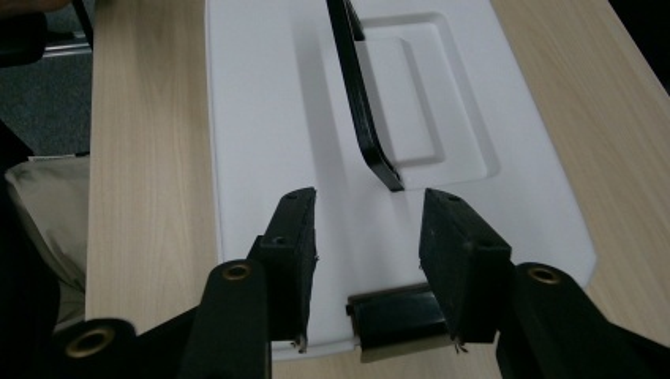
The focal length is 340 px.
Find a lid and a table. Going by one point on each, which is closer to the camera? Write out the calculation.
Lid: pixel (269, 119), depth ≈ 18.0 cm
Table: pixel (143, 158), depth ≈ 32.7 cm
Compare the depths: 18.0 < 32.7
Closer to the camera: lid
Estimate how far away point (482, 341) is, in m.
0.077
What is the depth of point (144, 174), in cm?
32.2
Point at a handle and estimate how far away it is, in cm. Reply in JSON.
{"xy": [364, 111], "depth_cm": 13.5}
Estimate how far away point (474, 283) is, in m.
0.072
